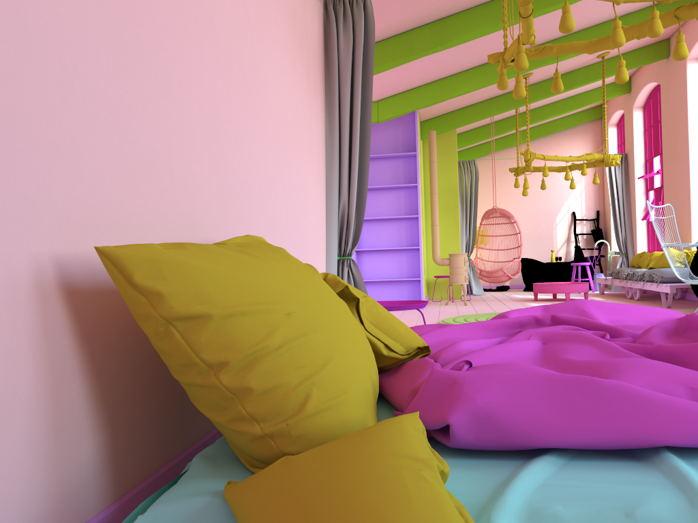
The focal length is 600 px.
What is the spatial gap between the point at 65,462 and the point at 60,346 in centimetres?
26

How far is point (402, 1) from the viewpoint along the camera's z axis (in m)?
5.48

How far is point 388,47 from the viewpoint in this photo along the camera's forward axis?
622 cm

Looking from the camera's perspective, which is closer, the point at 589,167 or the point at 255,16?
the point at 255,16

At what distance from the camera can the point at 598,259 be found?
41.6ft

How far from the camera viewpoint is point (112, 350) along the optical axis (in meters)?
1.56

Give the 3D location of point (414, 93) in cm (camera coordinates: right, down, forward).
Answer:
(89, -237, 819)

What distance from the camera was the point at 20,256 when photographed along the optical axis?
1237 millimetres

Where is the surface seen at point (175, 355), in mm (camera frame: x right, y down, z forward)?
(-390, 195, 1361)

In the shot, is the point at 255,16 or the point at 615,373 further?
the point at 255,16

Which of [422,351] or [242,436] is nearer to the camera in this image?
[242,436]

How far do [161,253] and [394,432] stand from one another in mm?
639

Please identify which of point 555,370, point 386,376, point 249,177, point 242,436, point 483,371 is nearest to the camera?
point 242,436

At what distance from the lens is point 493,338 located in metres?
2.47

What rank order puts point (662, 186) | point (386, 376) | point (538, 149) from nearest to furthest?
1. point (386, 376)
2. point (662, 186)
3. point (538, 149)

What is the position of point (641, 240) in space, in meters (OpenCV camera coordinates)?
(5.57, -0.54, 11.53)

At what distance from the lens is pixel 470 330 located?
8.04 feet

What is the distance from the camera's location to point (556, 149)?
13.9 m

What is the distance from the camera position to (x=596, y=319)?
2.70 m

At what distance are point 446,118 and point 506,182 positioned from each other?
177 inches

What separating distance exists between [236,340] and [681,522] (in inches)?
37.8

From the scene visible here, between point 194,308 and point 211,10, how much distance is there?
149cm

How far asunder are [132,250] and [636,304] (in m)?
8.71
